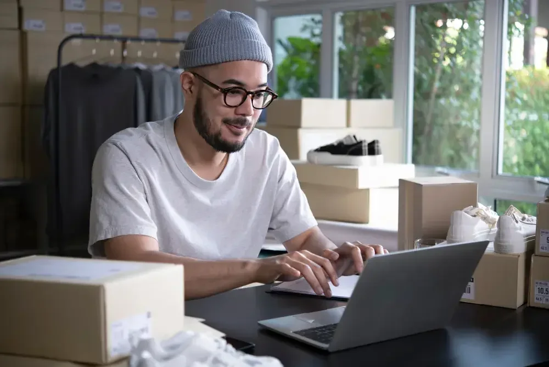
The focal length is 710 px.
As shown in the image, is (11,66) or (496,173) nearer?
(496,173)

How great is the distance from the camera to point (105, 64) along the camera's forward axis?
3803mm

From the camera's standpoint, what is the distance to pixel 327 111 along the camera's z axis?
3227 mm

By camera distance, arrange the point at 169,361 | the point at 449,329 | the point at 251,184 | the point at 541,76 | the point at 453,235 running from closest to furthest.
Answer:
the point at 169,361 < the point at 449,329 < the point at 453,235 < the point at 251,184 < the point at 541,76

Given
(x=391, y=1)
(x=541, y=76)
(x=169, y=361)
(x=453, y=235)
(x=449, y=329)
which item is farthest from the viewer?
(x=391, y=1)

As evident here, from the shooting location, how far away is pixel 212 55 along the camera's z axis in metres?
1.78

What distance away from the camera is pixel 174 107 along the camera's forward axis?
3881 millimetres

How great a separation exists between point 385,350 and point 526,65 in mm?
2169

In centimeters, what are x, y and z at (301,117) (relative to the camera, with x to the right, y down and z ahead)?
(12, -30, 317)

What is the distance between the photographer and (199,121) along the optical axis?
1.85 metres

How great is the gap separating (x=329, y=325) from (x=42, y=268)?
541mm

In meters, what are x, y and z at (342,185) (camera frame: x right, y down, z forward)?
(0.27, 0.01, 2.75)

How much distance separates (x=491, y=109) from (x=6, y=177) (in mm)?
2631

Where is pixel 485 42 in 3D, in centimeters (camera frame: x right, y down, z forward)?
(93, -62, 312)

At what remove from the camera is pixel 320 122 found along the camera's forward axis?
3217 mm

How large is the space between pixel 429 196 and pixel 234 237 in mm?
544

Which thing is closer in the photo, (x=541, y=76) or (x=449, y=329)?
(x=449, y=329)

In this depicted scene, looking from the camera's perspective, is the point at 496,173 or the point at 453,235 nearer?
the point at 453,235

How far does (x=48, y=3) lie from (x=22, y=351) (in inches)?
132

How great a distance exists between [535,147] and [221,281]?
6.48ft

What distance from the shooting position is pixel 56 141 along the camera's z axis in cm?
379

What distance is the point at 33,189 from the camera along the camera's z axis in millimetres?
4215

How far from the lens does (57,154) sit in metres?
3.82
